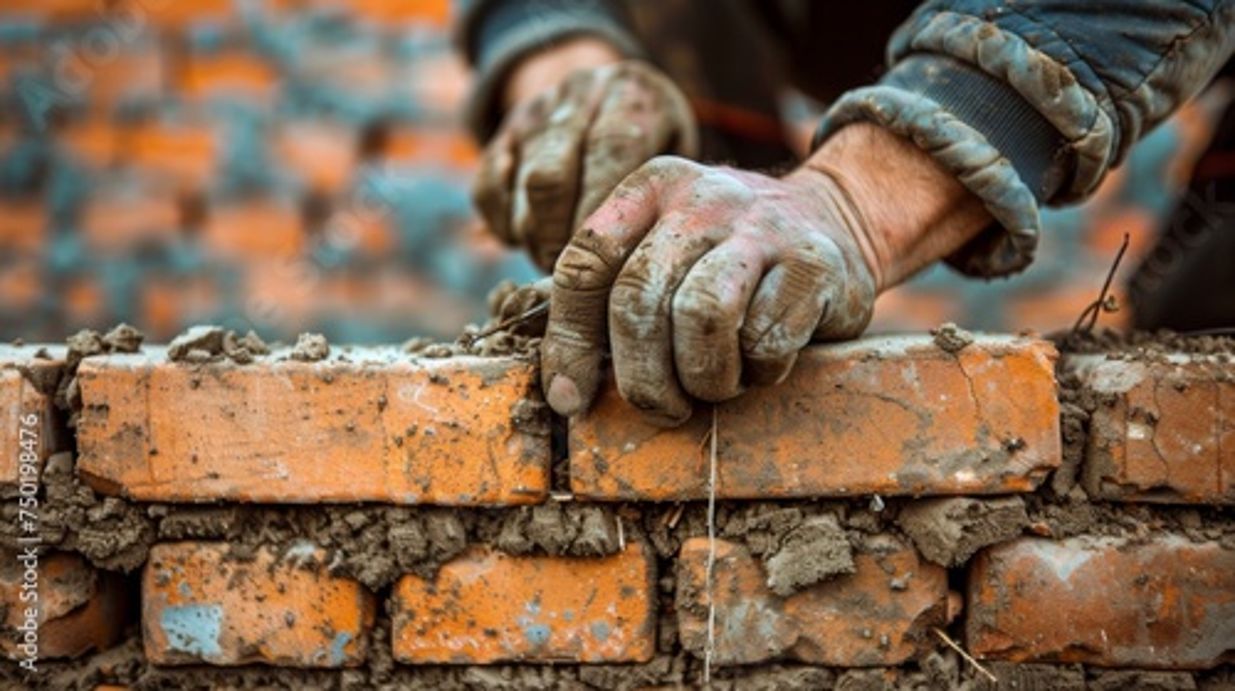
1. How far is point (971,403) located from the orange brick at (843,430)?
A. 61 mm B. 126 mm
A. 61 mm
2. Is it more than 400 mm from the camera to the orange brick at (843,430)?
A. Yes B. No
A. Yes
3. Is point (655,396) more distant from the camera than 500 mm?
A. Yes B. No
A. Yes
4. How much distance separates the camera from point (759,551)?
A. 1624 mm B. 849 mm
B. 849 mm
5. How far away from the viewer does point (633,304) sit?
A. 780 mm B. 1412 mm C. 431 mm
A. 780 mm
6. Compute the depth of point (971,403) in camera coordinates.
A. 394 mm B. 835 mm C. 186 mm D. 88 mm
B. 835 mm
